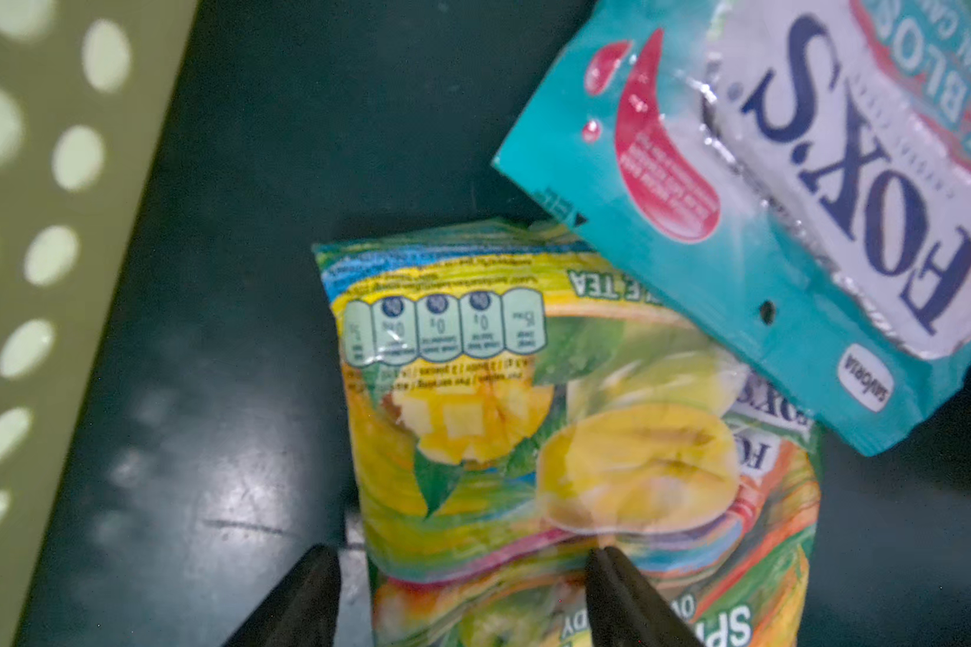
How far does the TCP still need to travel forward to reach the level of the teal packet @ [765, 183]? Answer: 2.3 centimetres
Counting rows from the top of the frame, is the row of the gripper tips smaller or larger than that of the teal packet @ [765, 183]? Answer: Larger
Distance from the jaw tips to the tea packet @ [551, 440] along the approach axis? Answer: 0.5 centimetres
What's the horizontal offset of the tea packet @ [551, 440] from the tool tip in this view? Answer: Right 2.0 centimetres
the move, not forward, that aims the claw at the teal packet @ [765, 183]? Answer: Right 6.1 centimetres, up 7.9 centimetres
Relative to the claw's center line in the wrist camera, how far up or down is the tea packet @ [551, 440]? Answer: Up 3.2 centimetres
